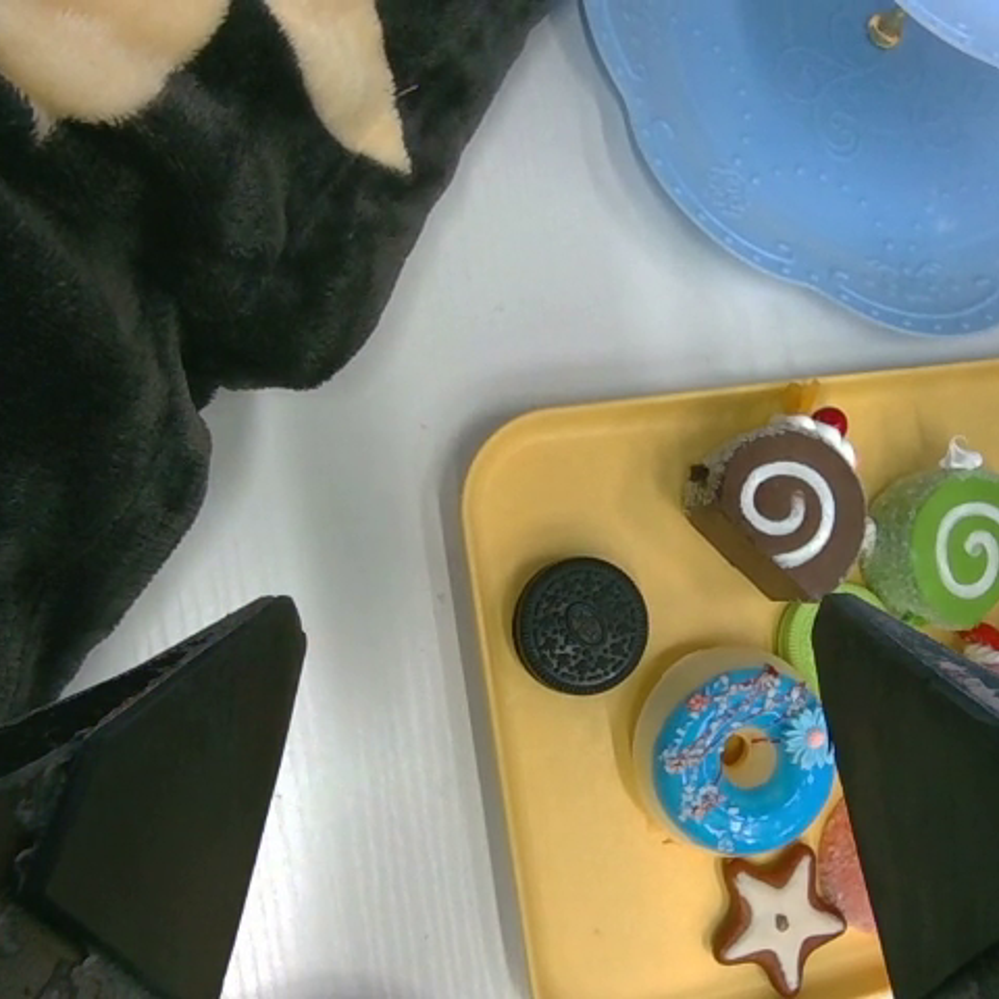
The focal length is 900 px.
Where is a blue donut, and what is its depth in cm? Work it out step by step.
Position in the image: (733, 821)
Edges: (706, 680), (780, 848)
Size in pixels = √((780 - 706)² + (848 - 680)²) = 184 px
Actual size ≈ 6.1 cm
Distance = focal length × actual size / size in pixels = 900 × 6.1 / 184 = 29.8 cm
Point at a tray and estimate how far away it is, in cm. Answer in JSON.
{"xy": [575, 477], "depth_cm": 31.7}
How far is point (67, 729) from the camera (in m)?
0.090
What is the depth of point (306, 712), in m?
0.291
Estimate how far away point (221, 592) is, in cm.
28.9
